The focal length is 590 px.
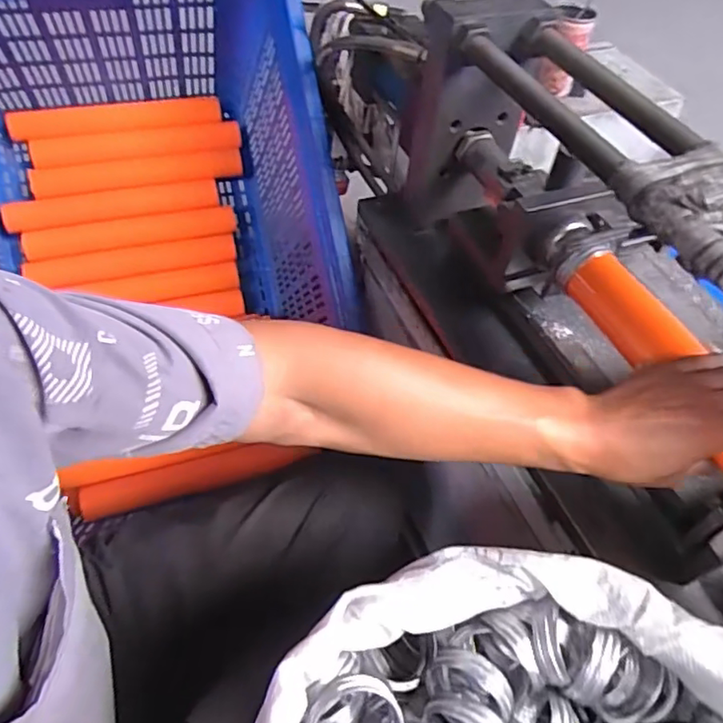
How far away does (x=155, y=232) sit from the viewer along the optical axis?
1123mm

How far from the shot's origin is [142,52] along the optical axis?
985 millimetres

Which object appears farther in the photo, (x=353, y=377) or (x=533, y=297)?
(x=533, y=297)

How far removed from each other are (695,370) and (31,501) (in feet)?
1.465

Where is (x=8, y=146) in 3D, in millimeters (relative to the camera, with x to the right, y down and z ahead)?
(-633, -385, 1054)

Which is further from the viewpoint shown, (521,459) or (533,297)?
(533,297)

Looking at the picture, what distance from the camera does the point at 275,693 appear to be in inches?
13.24

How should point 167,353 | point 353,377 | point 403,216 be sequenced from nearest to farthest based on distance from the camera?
point 167,353, point 353,377, point 403,216

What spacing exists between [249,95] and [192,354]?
87.9cm

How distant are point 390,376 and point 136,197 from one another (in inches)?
35.51

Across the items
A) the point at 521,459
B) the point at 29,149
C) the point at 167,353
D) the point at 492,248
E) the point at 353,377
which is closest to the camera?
the point at 167,353

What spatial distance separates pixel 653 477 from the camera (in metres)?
0.415

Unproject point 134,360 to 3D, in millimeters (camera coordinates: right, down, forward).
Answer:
(-117, -1, 303)

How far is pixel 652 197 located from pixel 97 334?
381mm

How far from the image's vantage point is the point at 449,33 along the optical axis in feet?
1.908

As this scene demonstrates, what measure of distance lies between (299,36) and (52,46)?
1.380 ft

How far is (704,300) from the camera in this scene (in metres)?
0.788

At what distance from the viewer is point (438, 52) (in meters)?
0.621

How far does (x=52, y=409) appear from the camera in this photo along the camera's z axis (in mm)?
277

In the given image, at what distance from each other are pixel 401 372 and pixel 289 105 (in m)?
0.618

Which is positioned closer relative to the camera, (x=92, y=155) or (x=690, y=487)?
(x=690, y=487)

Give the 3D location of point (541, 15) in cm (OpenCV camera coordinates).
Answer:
(18.3, -35.1, 59.7)

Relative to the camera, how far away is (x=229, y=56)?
3.313 ft
